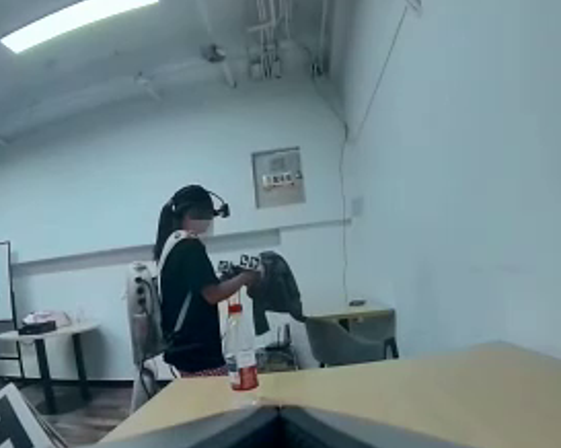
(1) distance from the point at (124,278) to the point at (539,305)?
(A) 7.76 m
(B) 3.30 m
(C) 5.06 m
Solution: (B)
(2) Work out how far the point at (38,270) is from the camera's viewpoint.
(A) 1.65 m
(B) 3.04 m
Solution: (B)
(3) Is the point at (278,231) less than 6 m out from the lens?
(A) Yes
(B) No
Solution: (A)
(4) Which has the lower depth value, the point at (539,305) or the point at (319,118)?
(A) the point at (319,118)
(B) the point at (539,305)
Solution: (B)
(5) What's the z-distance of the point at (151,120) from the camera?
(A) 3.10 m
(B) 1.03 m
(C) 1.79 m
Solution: (A)
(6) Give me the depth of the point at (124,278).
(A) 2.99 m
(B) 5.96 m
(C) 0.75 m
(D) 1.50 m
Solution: (A)
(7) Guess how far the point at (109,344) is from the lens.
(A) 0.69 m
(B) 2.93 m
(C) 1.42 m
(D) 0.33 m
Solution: (B)
